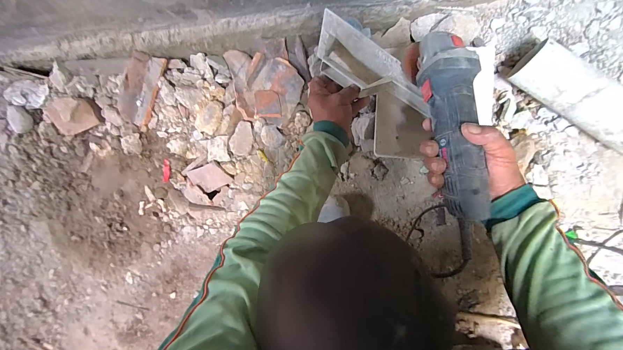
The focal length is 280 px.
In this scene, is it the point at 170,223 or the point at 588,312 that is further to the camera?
the point at 170,223

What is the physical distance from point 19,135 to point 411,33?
1.028 meters

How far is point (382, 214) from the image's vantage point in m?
0.629

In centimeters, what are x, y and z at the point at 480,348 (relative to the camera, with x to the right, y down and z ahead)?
(36.3, 37.2, 59.9)

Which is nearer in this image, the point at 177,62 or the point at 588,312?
the point at 588,312

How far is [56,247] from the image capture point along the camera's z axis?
722mm

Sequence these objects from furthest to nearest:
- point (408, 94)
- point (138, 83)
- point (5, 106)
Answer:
point (5, 106) > point (138, 83) > point (408, 94)

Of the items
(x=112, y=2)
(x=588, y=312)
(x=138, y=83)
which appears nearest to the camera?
(x=588, y=312)

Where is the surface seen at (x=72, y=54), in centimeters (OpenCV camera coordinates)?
(-59.5, -29.9, 69.4)

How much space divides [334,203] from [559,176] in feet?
1.563

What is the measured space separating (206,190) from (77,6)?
1.467ft

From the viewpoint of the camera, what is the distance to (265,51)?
64.2 centimetres

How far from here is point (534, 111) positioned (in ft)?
1.921

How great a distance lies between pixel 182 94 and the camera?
2.247ft

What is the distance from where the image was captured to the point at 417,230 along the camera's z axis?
62.4 centimetres

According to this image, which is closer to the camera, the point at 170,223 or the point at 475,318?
the point at 475,318

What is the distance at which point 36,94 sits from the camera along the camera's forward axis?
757 mm

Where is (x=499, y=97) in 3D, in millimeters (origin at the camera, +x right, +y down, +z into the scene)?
(403, -167, 599)

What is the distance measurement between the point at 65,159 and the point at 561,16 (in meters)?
1.195

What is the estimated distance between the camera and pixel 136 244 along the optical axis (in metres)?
0.702

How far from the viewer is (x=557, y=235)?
1.047ft

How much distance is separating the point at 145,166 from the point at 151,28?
326mm

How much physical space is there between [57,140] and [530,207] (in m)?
1.029
